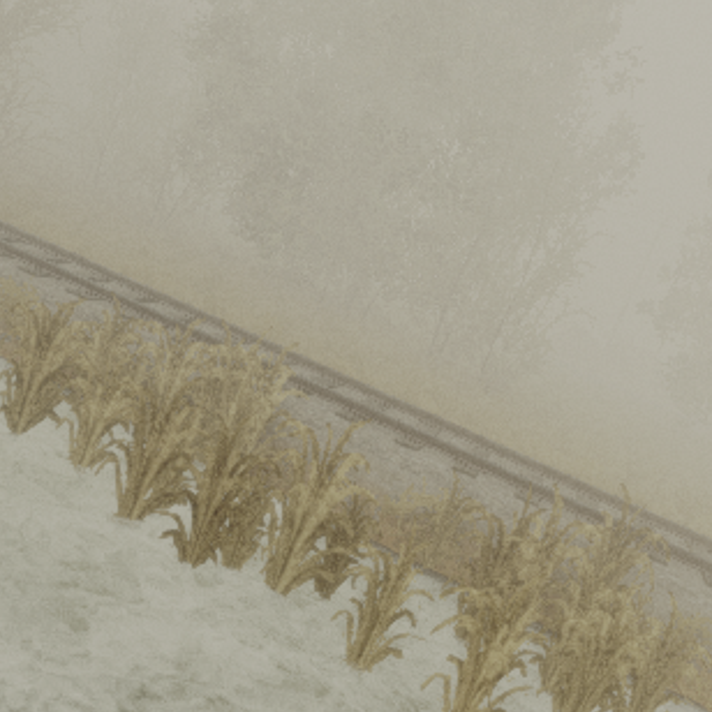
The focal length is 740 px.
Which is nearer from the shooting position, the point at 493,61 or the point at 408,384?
the point at 408,384

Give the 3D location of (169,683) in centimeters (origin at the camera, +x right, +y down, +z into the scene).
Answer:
(-141, 253, 571)

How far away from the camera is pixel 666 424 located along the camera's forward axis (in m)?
31.2

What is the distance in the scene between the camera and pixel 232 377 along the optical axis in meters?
9.38

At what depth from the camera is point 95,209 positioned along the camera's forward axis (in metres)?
28.0

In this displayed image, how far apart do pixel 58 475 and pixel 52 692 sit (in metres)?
3.59

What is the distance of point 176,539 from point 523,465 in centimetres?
715

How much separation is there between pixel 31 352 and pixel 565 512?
7553 millimetres

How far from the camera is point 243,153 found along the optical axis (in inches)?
1004

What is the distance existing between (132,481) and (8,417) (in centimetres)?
198

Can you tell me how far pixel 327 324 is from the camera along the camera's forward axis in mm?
21570

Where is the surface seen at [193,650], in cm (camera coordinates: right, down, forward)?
(-134, 248, 620)

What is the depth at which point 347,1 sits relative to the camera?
25940 mm

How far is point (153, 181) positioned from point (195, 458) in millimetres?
20855

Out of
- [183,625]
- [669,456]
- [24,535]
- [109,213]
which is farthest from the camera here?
[109,213]

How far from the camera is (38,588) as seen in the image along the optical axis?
633cm

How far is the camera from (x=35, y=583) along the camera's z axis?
6373mm

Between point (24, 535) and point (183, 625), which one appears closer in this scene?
point (183, 625)

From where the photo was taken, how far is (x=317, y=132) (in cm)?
2418

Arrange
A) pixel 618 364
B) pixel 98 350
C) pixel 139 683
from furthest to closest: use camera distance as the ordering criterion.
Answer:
pixel 618 364 > pixel 98 350 > pixel 139 683

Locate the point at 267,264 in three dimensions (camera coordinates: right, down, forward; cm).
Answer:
(-294, -310, 2629)

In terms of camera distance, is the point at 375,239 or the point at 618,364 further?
the point at 618,364

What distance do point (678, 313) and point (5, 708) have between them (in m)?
30.4
